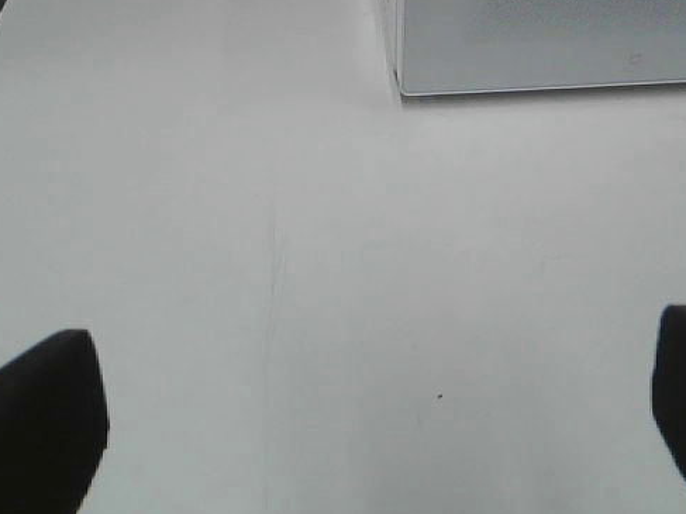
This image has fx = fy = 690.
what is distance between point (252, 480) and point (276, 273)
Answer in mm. 128 mm
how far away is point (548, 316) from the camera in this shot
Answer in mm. 417 mm
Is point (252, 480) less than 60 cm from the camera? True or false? True
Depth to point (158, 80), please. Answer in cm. 56.8 cm
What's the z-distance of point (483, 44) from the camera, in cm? 48.3 cm
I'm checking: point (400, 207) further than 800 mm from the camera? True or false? False
